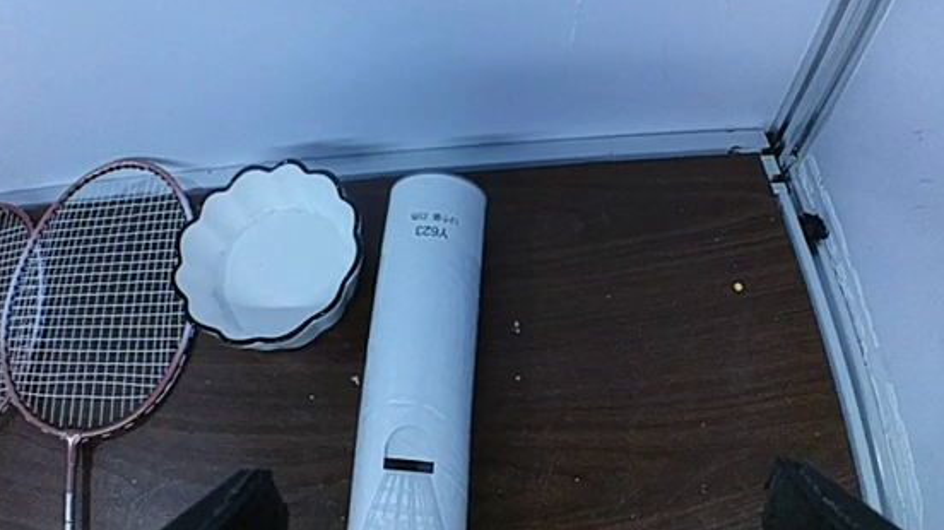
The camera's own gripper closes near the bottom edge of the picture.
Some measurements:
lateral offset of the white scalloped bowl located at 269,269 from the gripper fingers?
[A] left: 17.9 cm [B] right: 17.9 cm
[A] left: 17.9 cm
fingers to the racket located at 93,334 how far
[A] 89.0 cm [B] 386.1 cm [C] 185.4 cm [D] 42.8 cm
[D] 42.8 cm
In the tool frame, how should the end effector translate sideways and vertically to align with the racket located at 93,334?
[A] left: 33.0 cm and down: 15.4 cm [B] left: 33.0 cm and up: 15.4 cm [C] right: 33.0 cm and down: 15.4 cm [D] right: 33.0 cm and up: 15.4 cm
[A] left: 33.0 cm and down: 15.4 cm
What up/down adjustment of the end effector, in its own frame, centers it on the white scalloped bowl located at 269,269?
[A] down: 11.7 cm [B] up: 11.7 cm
[A] down: 11.7 cm
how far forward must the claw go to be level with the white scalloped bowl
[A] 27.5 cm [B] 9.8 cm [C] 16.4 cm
[A] 27.5 cm
